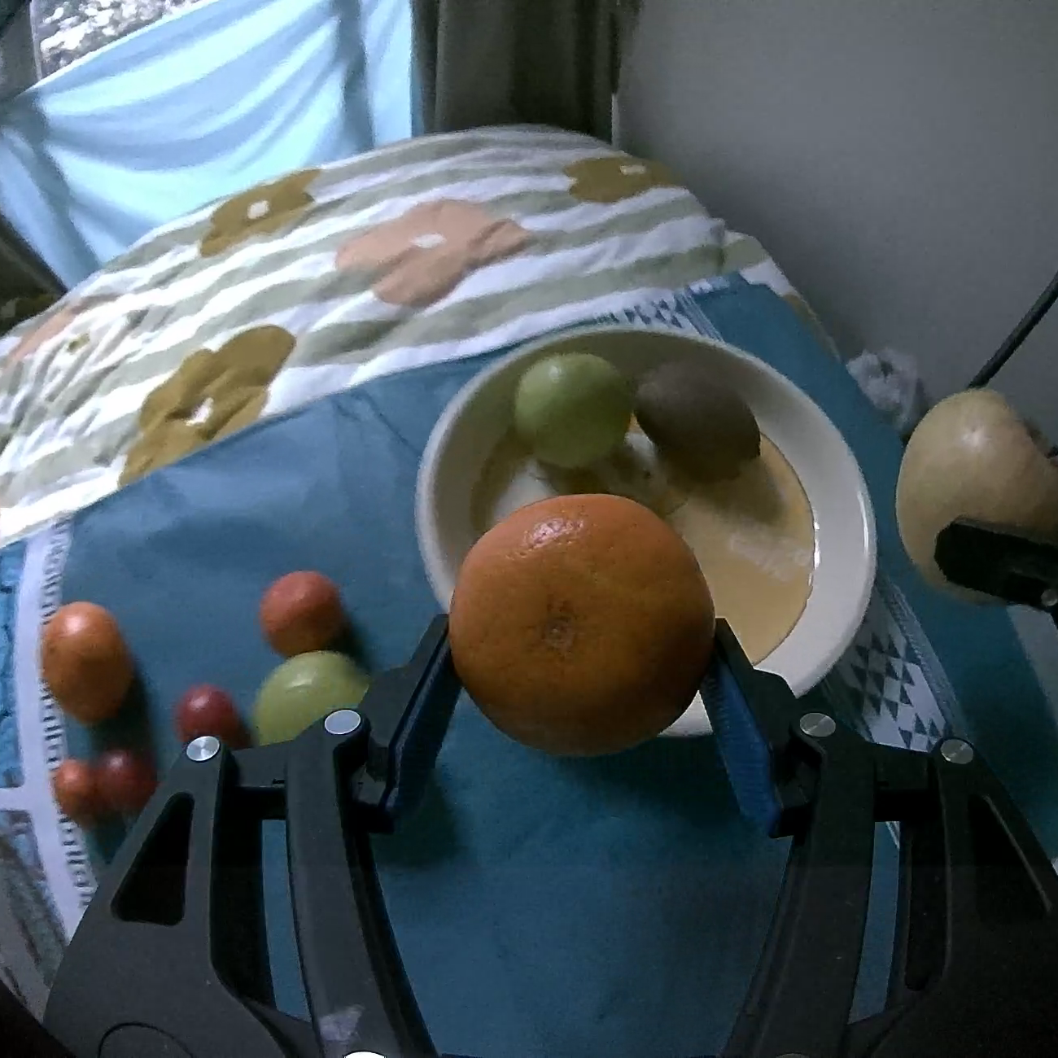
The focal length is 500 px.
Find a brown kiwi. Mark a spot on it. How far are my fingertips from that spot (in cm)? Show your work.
Where the fingertips would meet: pixel (582, 630), depth ≈ 13.1 cm
Brown kiwi: pixel (698, 421), depth ≈ 22.1 cm
Forward = object depth - fingertip depth = 22.1 - 13.1 = 9.0 cm
Right of the fingertips ≈ 5.3 cm
Down from the fingertips ≈ -7.0 cm
Straight-line distance = √(forward² + right² + down²) = √(9.0² + 5.3² + (-7.0)²) = 12.6 cm
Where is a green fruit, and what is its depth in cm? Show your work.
Location: (573, 410)
Edges: (513, 406), (633, 417)
Size in pixels = √((633 - 513)² + (417 - 406)²) = 121 px
Real size ≈ 5.3 cm
Depth = focal length × real size / size in pixels = 500 × 5.3 / 121 = 21.9 cm
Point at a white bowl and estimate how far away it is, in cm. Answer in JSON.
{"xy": [850, 489], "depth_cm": 21.4}
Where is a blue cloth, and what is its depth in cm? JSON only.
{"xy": [568, 878], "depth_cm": 14.9}
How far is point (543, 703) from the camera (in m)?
0.088
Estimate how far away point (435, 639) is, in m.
0.100
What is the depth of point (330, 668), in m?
0.147
